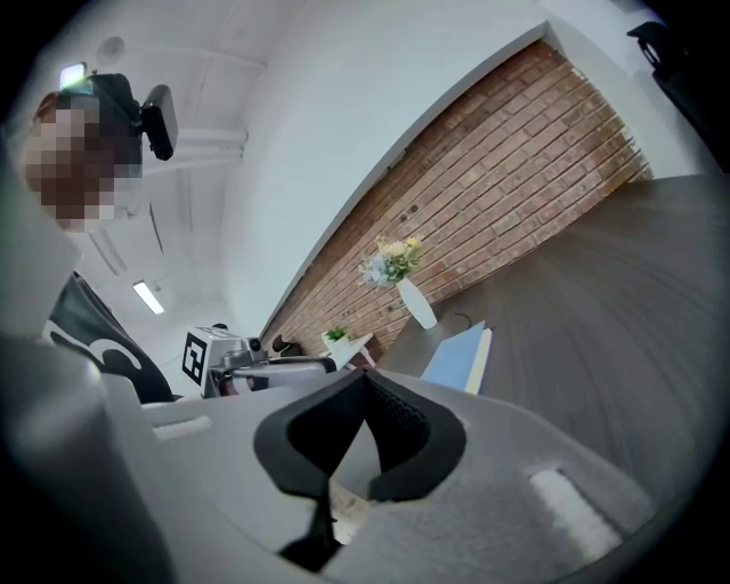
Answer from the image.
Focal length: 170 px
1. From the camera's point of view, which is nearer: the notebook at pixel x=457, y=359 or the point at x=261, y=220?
the notebook at pixel x=457, y=359
